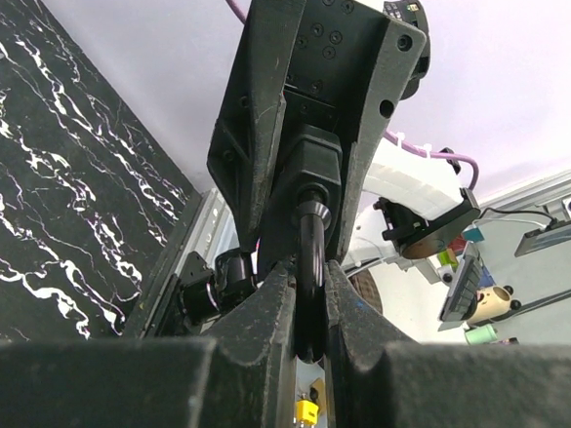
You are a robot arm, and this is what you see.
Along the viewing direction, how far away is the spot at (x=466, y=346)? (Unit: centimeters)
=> approximately 3.3 cm
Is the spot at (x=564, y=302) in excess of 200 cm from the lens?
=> yes
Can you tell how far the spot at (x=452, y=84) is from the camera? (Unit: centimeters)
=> approximately 71.5 cm
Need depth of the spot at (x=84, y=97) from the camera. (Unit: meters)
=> approximately 0.662 m
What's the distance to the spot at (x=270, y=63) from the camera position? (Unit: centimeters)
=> approximately 18.5 cm
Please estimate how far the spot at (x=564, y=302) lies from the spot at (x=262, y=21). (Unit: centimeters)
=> approximately 326.2 cm
